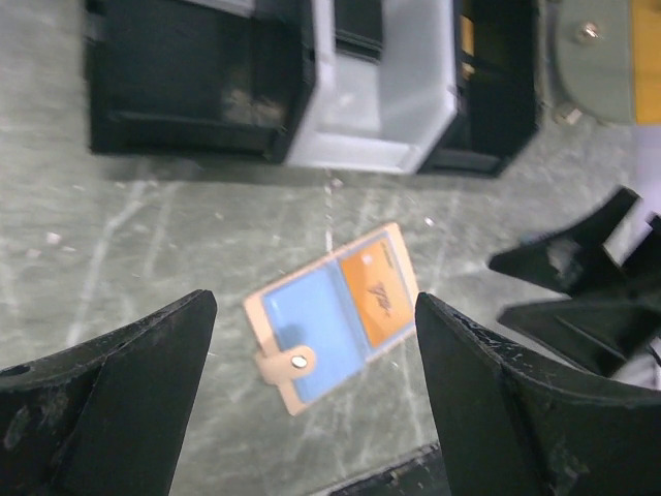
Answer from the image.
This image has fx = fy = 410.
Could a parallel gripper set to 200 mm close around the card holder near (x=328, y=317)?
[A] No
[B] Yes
B
